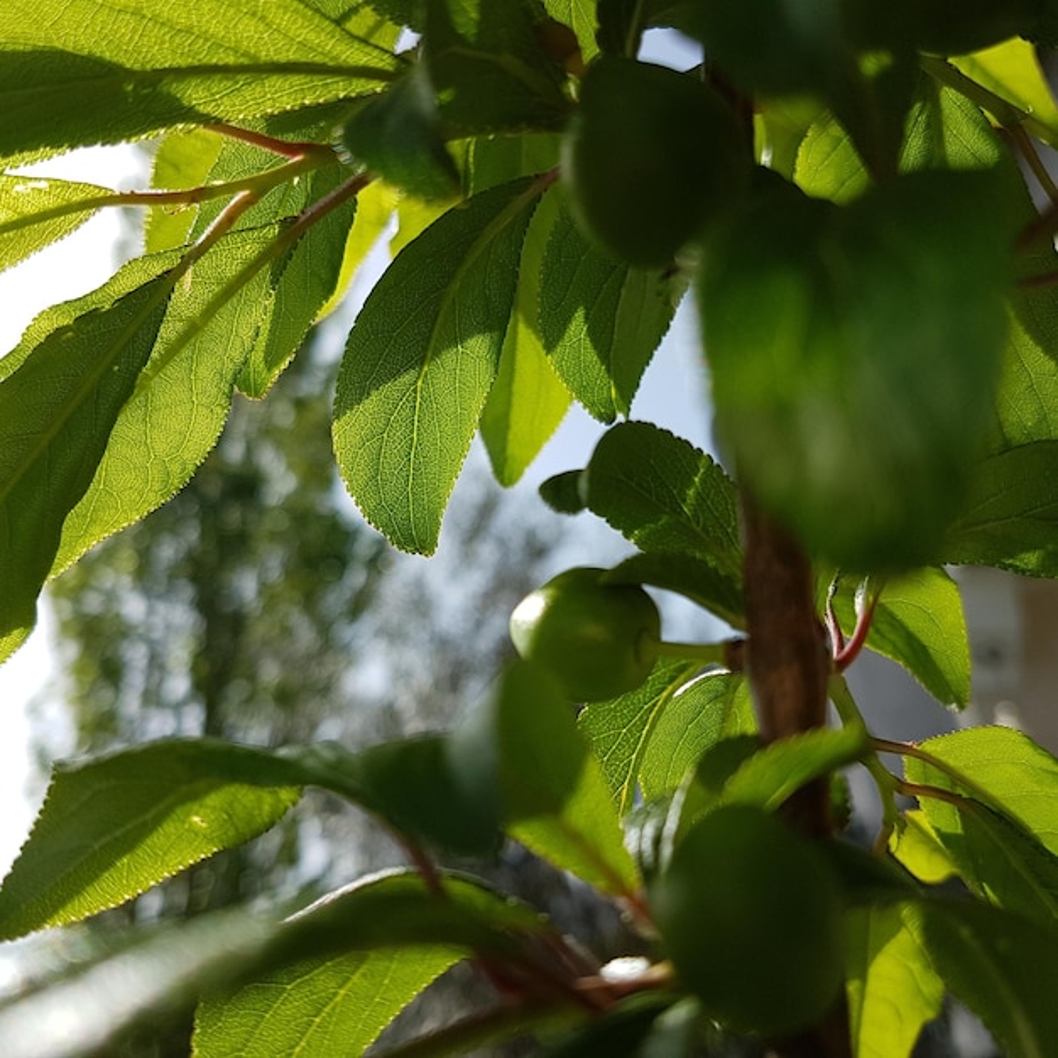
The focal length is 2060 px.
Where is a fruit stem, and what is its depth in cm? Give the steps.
Location: (692, 651)
Edges: (648, 646), (729, 653)
Apparent span = sqrt((729 - 648)^2 + (653 - 646)^2) = 81 px
Physical span ≈ 1.0 cm
Distance = focal length * physical span / apparent span = 2060 * 1.0 / 81 = 25.4 cm
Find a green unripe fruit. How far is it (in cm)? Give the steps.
Location: (752, 921)
Edges: (710, 813), (795, 1030)
Apparent span = sqrt((795 - 710)^2 + (1030 - 813)^2) = 233 px
Physical span ≈ 2.2 cm
Distance = focal length * physical span / apparent span = 2060 * 2.2 / 233 = 19.5 cm
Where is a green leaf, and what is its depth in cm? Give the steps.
Location: (861, 359)
Edges: (840, 565), (878, 186)
Apparent span = sqrt((878 - 840)^2 + (565 - 186)^2) = 381 px
Physical span ≈ 3.4 cm
Distance = focal length * physical span / apparent span = 2060 * 3.4 / 381 = 18.4 cm
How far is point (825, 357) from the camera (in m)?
0.18
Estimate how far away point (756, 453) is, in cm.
18.3
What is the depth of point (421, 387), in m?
0.33
